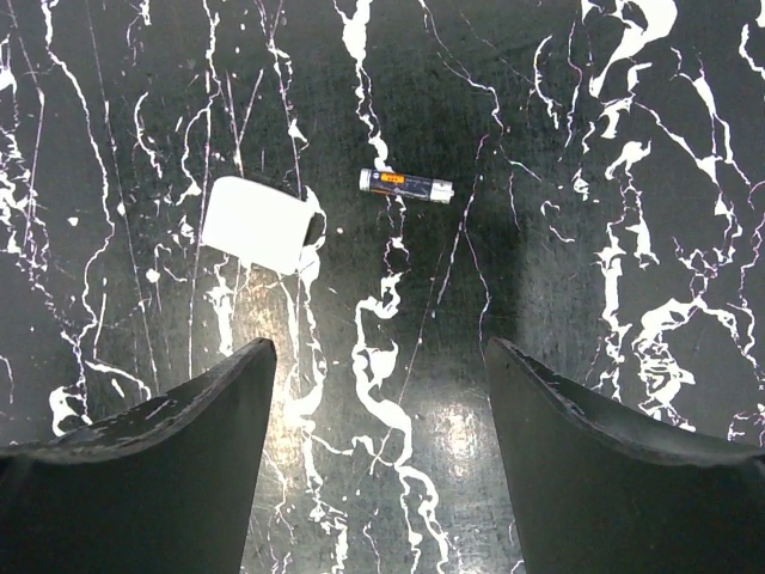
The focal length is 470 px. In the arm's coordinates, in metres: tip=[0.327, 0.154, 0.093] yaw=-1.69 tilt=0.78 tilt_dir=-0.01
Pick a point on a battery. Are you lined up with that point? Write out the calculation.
Battery: at (378, 182)
Going straight down, the gripper lands at: (401, 315)
Gap right in the image ≈ -0.009 m
Gap up in the image ≈ 0.062 m
Image right, in the arm's axes = (cos(yaw), sin(yaw)) = (cos(-1.69), sin(-1.69)) = (-0.119, -0.993)
Image up, in the arm's axes = (-sin(yaw), cos(yaw)) = (0.993, -0.119)
Move = gap right × image right + gap up × image up = -0.009 × (-0.119, -0.993) + 0.062 × (0.993, -0.119) = (0.063, 0.002) m
New position = tip + move = (0.327, 0.154) + (0.063, 0.002) = (0.390, 0.156) m
Distance to move = √(0.063² + 0.002²) = 0.063 m
Lined up (within 0.02 m)? 0.063 ≥ 0.02, so no
